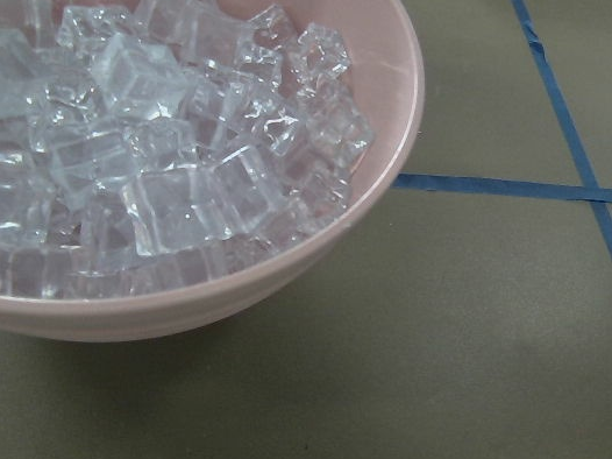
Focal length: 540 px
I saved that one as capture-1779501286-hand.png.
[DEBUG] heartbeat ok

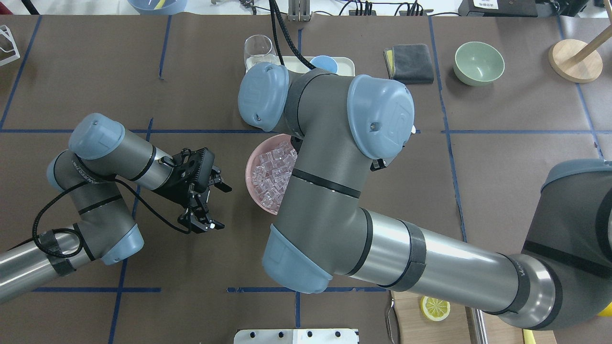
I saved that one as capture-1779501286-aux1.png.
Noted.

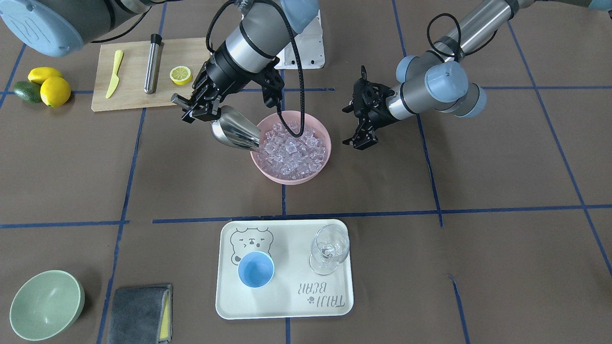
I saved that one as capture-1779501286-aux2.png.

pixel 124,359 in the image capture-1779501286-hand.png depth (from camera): 8.3 in
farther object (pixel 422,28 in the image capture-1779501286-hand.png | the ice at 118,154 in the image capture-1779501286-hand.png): pixel 422,28 in the image capture-1779501286-hand.png
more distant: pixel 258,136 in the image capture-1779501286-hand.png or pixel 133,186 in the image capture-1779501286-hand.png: pixel 258,136 in the image capture-1779501286-hand.png
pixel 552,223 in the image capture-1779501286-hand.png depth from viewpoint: 11.3 in
